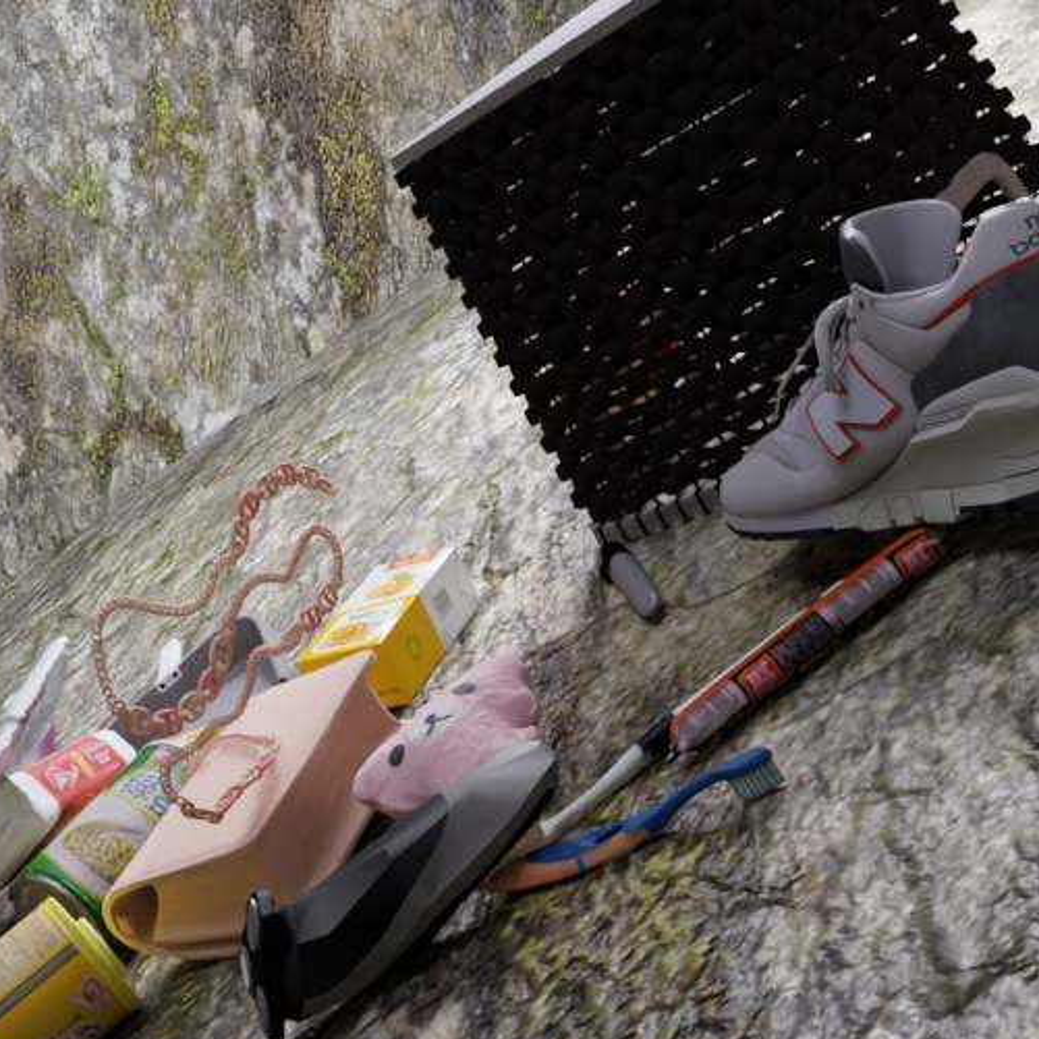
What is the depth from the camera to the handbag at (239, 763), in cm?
90.8
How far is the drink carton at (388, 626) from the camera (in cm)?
111.3
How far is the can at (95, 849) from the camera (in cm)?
101.4
